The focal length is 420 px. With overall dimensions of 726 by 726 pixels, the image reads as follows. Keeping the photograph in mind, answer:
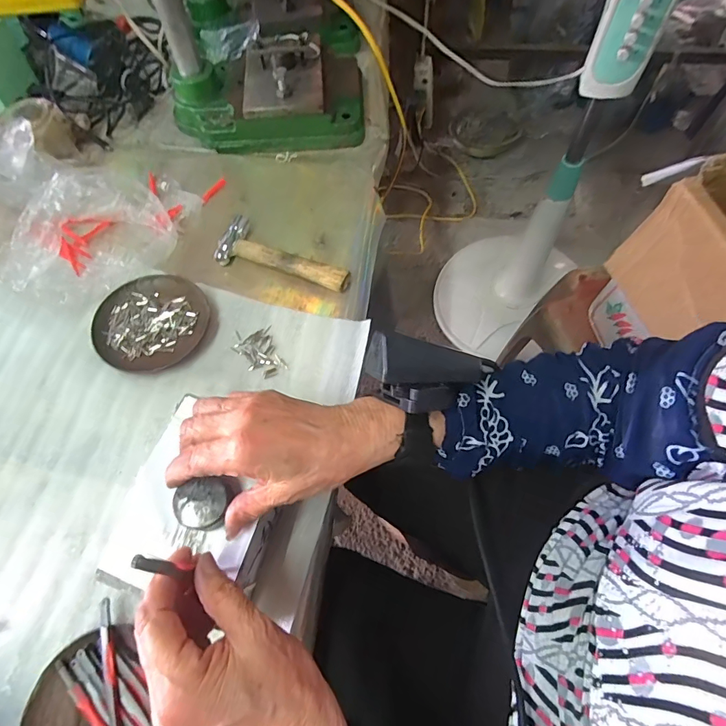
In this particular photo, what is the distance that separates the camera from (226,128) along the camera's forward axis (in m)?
0.560

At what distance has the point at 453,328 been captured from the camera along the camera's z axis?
103.9 cm

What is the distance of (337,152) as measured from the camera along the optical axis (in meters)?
0.577

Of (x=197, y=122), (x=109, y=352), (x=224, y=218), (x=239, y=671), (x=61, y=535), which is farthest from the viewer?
(x=197, y=122)

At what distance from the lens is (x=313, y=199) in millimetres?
522

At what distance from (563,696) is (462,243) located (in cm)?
114.5

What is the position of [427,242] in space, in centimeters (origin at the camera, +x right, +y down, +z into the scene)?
(17.6, -32.9, 121.5)

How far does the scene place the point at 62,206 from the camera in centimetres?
40.9

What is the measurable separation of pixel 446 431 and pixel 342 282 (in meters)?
0.222

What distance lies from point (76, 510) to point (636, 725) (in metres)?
0.415

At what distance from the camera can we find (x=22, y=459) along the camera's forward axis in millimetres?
366

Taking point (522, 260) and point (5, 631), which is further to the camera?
point (522, 260)

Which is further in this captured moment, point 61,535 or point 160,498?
point 61,535

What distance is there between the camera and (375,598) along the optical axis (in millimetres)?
398

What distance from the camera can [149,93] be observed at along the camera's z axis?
2.010 feet

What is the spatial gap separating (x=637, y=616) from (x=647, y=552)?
0.034 meters

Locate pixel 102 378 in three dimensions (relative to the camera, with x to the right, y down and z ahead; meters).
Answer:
(-0.256, 0.017, 0.398)

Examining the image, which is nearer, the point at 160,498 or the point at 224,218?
the point at 160,498

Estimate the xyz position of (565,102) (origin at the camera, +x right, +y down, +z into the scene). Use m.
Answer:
(0.630, -0.807, 1.425)

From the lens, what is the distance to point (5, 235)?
0.404m

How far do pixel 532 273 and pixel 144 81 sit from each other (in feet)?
2.737

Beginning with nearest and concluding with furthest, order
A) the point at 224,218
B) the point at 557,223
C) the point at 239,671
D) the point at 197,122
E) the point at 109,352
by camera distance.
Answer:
the point at 239,671 → the point at 109,352 → the point at 224,218 → the point at 197,122 → the point at 557,223

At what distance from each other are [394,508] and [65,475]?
33.2cm
